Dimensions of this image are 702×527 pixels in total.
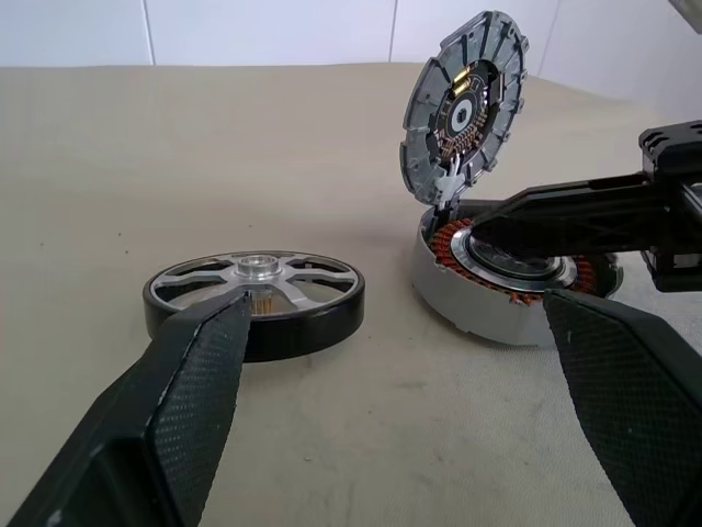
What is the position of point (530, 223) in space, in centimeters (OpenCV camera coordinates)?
(7.2, -1.9, 17.6)

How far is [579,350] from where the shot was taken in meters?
0.09

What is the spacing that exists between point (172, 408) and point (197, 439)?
0.036 feet

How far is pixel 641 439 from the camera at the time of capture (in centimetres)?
6.8

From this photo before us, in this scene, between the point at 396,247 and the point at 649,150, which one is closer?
the point at 649,150

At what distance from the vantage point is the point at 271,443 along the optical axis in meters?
0.13

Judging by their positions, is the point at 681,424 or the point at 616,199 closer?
the point at 681,424

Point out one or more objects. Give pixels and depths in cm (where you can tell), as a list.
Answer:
- lid (465, 104): 19.5 cm
- spoked rotor (258, 302)

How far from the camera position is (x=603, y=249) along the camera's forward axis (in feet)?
0.55

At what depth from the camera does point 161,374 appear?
64 millimetres

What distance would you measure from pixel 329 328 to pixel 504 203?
98 mm

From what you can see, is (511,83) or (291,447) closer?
(291,447)

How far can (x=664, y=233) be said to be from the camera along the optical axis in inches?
6.08

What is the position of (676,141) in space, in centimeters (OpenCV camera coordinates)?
(10.8, -4.3, 14.3)

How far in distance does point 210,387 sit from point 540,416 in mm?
121

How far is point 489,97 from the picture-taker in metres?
0.20

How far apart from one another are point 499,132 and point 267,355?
0.17m

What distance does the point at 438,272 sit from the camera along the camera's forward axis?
0.18m
